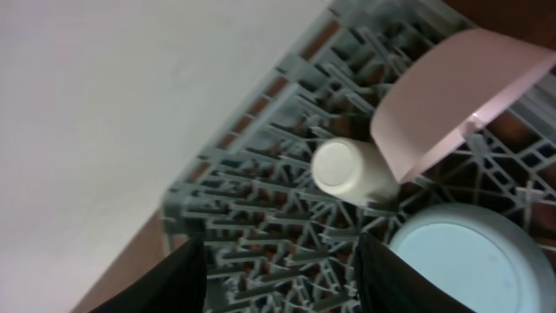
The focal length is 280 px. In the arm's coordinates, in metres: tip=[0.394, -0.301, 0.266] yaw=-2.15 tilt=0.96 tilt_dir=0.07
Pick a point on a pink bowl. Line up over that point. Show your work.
Pink bowl: pixel (456, 96)
Spot straight below the gripper: (420, 246)
Gap right in the picture ≈ 0.050 m
Gap up in the picture ≈ 0.081 m
Picture right, in the arm's axes = (cos(yaw), sin(yaw)) = (cos(-2.15), sin(-2.15)) = (-0.547, -0.837)
Picture up, in the arm's axes = (-sin(yaw), cos(yaw)) = (0.837, -0.547)
Move = gap right · picture right + gap up · picture up = 0.050 · (-0.547, -0.837) + 0.081 · (0.837, -0.547) = (0.040, -0.086) m
Target = tip + move = (0.394, -0.301) + (0.040, -0.086) = (0.434, -0.387) m
Length of the move = √(0.040² + (-0.086)²) = 0.095 m
Already lined up (within 0.02 m)? 0.095 ≥ 0.02, so no
